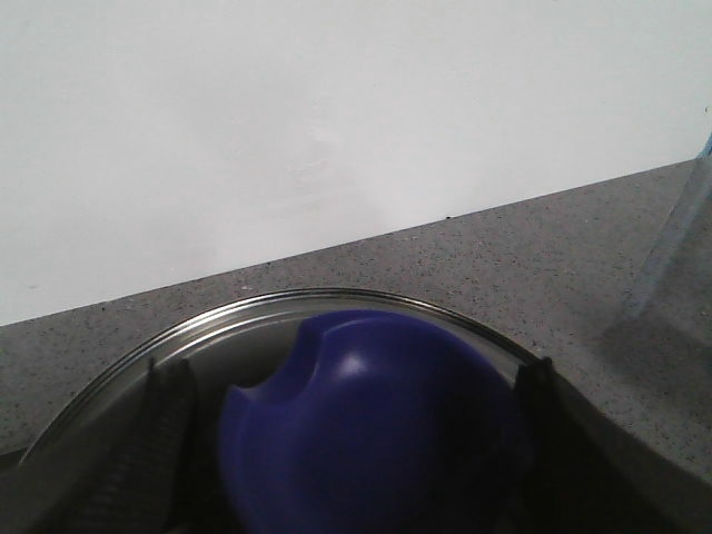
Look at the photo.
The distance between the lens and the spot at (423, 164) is 43.6 centimetres.
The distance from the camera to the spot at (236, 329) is 18.9 centimetres.
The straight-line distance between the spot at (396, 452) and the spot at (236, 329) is 9.4 centimetres.
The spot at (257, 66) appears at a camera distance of 32.3 centimetres.
